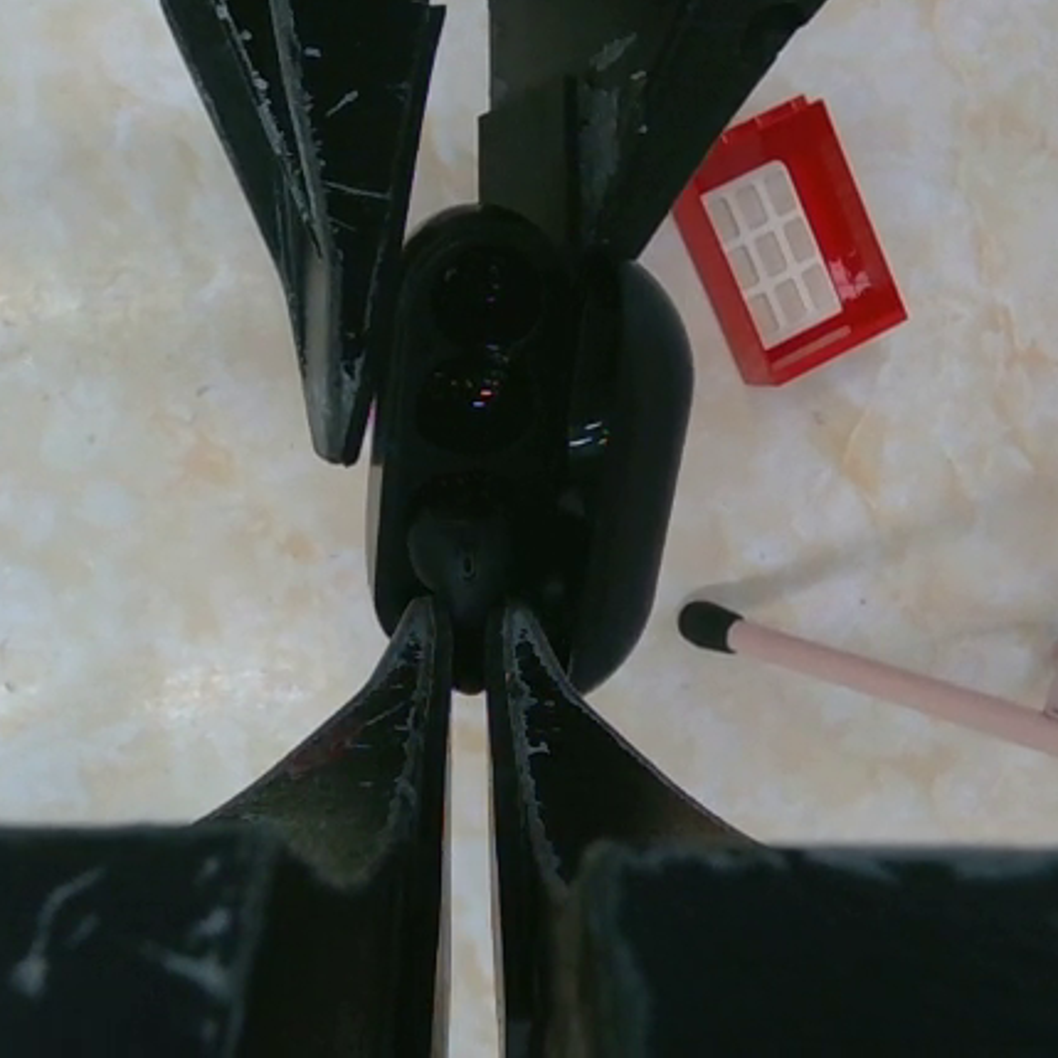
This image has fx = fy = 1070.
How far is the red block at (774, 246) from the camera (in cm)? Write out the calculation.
True span ≈ 7.0 cm
Edges: (702, 278), (863, 209)
Span in the image = √((863 - 702)² + (278 - 209)²) = 175 px
Depth = focal length × true span / span in the image = 1070 × 7.0 / 175 = 42.8 cm
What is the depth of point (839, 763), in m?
0.495
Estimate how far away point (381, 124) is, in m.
0.120
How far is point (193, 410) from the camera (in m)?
0.418
